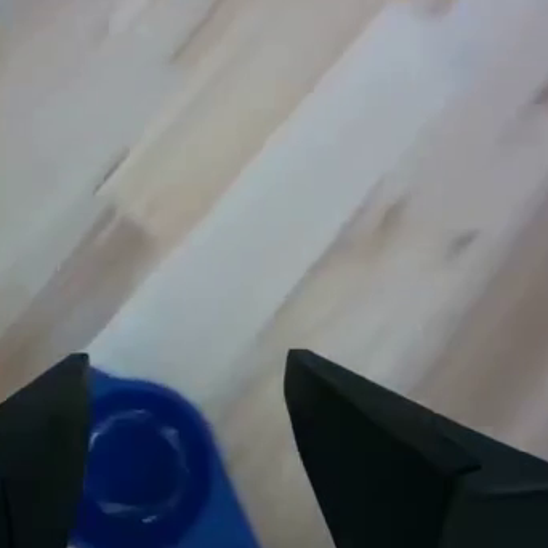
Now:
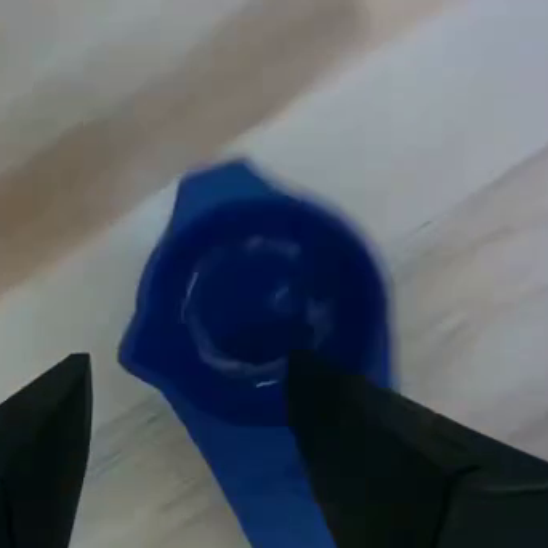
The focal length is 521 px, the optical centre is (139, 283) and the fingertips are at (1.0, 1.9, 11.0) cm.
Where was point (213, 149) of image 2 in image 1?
[83, 347]
